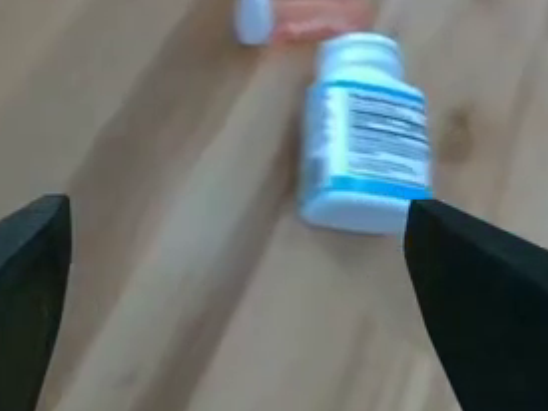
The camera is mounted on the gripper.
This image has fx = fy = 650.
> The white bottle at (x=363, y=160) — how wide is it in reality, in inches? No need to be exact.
It's about 2 inches across.
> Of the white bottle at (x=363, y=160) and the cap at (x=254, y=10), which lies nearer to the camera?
The white bottle sits closer.
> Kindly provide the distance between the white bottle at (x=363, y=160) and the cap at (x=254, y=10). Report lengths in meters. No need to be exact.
0.09 meters or so.
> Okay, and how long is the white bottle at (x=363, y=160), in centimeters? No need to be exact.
I make the white bottle at (x=363, y=160) about 9 centimeters.
